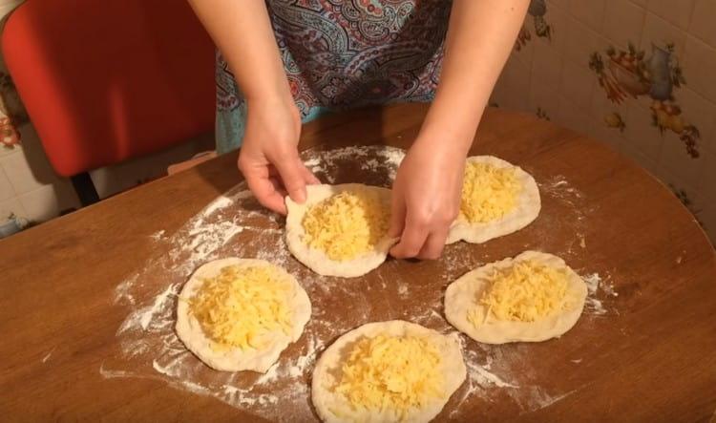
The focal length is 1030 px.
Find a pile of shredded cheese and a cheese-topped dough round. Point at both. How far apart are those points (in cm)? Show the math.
Pile of shredded cheese: pixel (242, 306), depth ≈ 98.3 cm
Cheese-topped dough round: pixel (516, 300), depth ≈ 97.2 cm
Difference in the image plane ≈ 26.1 cm
Depth difference = 98.3 − 97.2 = 1.1 cm
Distance = √(difference in the image plane² + depth difference²) = √(26.1² + 1.1²) = 26.1 cm
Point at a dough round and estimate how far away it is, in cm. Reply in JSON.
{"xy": [506, 327], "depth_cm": 96.1}
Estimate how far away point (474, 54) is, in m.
0.946
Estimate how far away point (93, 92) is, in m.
1.372
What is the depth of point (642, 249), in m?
1.004
